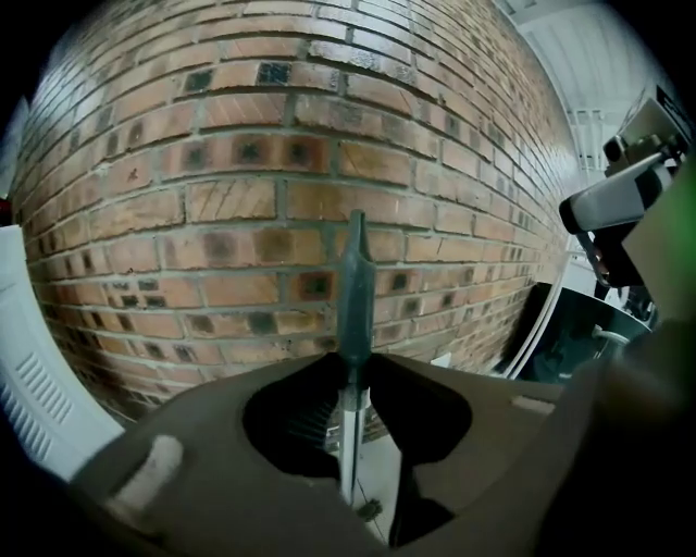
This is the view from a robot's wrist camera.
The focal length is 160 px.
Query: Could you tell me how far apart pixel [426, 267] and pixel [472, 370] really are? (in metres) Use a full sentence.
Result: Pixel [426, 267] and pixel [472, 370] are 0.710 metres apart.
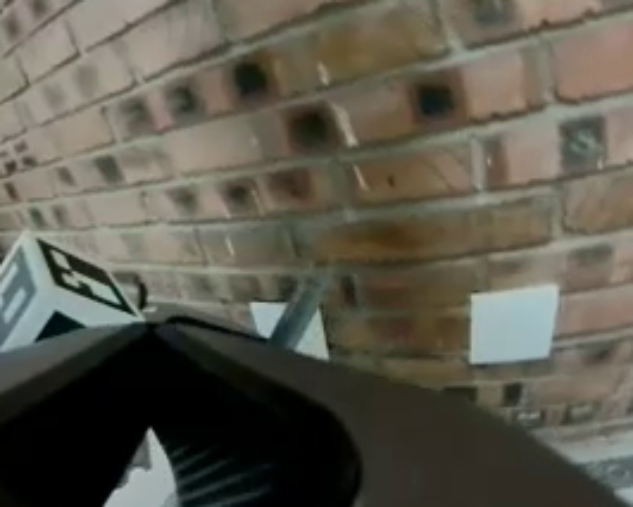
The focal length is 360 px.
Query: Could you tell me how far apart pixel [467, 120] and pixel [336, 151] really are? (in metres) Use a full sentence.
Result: Pixel [467, 120] and pixel [336, 151] are 0.114 metres apart.
